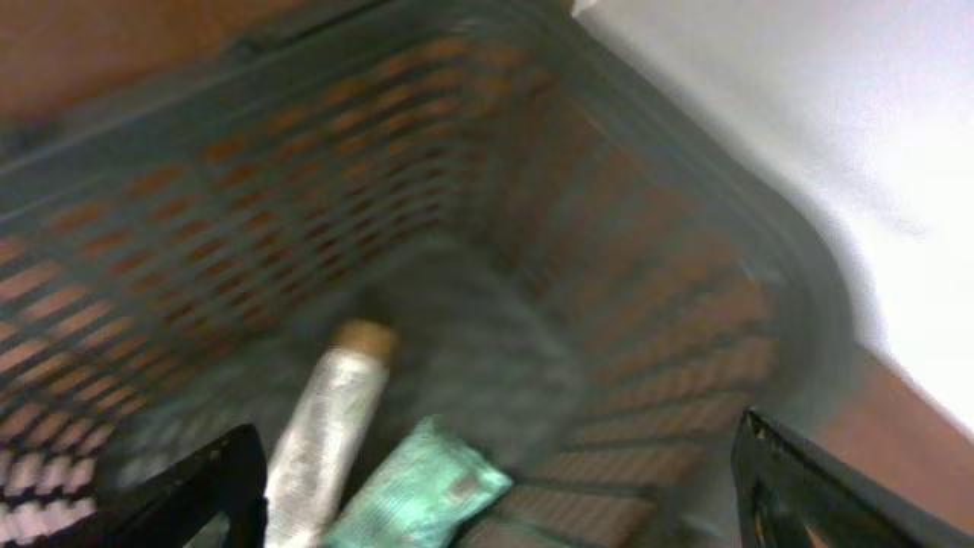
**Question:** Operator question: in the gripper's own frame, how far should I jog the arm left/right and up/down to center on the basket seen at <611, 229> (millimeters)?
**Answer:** Right 81 millimeters, down 44 millimeters

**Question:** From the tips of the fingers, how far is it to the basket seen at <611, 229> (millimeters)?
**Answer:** 253 millimeters

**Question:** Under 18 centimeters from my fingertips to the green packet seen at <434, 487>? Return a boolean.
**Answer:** False

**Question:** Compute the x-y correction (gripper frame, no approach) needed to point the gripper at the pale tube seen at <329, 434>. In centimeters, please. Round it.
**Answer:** Left 11 centimeters, down 18 centimeters

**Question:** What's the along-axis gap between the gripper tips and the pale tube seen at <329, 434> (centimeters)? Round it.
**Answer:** 18 centimeters

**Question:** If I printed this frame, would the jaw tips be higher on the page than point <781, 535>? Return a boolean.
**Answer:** True

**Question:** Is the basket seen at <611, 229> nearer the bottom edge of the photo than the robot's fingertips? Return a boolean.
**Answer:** False

